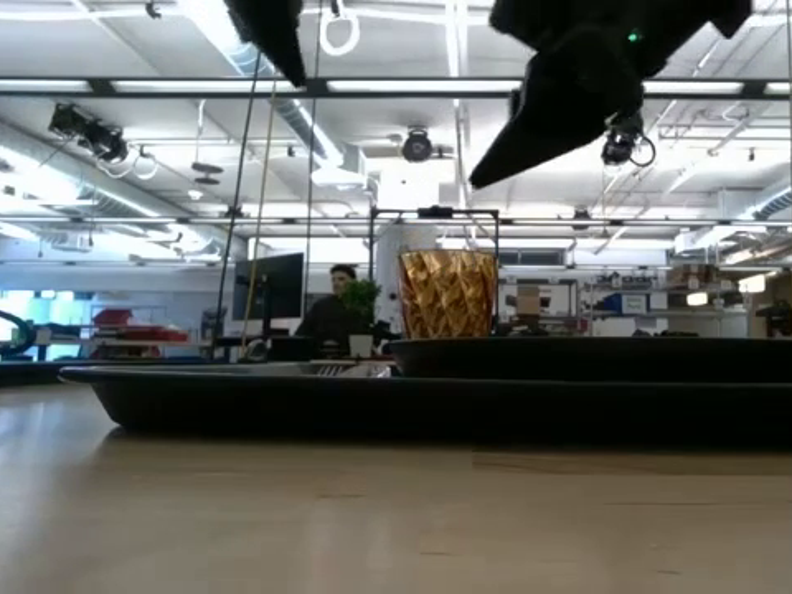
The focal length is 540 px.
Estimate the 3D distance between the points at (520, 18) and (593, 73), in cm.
10.5
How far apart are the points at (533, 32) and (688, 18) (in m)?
0.100
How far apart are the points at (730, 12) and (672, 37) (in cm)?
4.8
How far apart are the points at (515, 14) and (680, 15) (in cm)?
10.6
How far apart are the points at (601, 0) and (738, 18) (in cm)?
9.8
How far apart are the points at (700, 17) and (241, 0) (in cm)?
31.9
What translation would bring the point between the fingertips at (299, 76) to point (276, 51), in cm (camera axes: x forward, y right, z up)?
-1.5, -1.3, 1.3
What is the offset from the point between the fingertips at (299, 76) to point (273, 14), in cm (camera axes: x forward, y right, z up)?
-2.1, -1.3, 3.8
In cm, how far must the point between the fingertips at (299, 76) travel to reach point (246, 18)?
5.1
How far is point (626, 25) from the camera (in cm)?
34.3
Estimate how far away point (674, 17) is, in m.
0.345
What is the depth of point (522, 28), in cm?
37.1
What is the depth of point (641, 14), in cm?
34.2
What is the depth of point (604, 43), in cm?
28.0
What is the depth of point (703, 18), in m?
0.358
